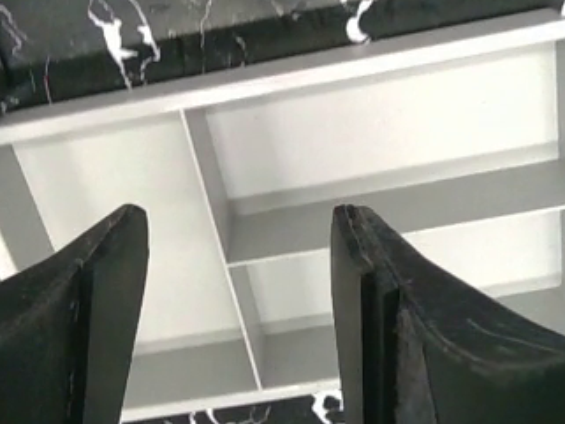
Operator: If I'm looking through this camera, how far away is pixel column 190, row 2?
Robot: 250 mm
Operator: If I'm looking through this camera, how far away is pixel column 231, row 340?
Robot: 329 mm
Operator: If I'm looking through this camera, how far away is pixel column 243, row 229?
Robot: 286 mm
